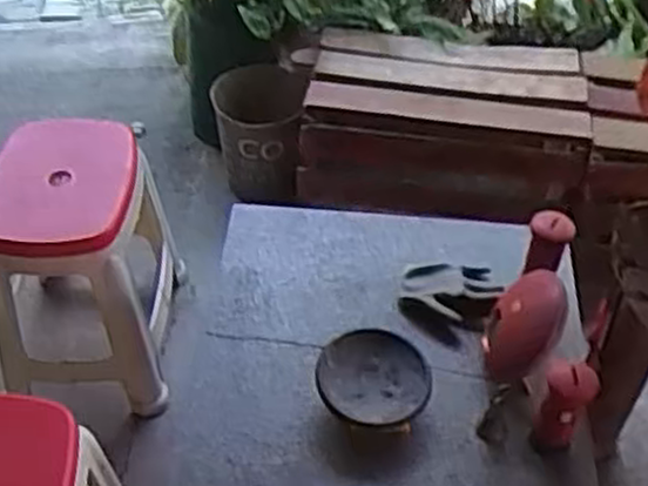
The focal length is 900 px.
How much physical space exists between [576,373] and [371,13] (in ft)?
3.459

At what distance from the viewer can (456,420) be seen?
4.190 feet

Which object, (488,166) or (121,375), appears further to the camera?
(488,166)

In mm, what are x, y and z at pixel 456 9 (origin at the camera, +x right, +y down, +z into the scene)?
(316, -559, 2160)

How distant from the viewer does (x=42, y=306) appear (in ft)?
5.902

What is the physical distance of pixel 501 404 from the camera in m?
1.259

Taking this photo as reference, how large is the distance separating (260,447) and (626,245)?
1.813ft

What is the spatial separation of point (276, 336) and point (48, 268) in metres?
0.376

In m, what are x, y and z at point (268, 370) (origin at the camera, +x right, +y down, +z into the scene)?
(-0.082, 0.188, 1.319)

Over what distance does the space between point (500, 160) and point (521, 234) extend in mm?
330

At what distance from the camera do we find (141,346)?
154.7 cm

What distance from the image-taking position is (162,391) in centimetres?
162.8

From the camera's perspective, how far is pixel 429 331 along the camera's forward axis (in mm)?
1374

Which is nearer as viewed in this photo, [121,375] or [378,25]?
[121,375]

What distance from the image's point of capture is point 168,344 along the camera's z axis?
1.771m

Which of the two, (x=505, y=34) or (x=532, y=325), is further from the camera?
(x=505, y=34)

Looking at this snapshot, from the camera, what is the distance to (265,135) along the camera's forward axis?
1.815 meters

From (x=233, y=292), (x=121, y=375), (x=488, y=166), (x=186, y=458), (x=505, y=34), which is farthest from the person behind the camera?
(x=505, y=34)

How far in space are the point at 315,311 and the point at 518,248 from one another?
0.351 metres

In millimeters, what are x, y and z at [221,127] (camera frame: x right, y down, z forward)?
(-212, -238, 1843)

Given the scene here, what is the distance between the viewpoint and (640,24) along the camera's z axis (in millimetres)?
2083

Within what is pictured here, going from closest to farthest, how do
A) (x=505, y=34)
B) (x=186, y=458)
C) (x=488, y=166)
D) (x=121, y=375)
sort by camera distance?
(x=186, y=458), (x=121, y=375), (x=488, y=166), (x=505, y=34)

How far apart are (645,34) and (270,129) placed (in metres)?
0.918
